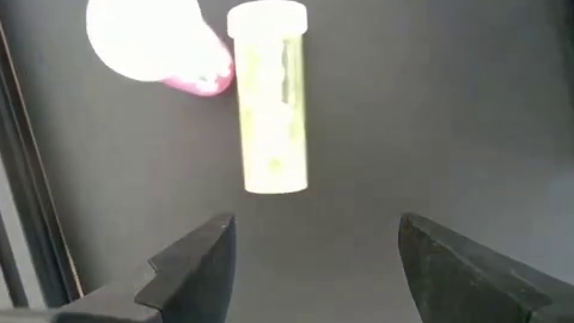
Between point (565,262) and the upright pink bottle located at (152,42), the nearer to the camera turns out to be the upright pink bottle located at (152,42).
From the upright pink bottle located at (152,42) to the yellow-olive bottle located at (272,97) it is 5 cm.
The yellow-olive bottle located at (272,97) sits 13 cm from the camera.
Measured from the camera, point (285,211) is 15 cm away.
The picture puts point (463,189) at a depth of 15 cm.
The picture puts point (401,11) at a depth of 14 cm.
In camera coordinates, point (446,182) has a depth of 15 cm.
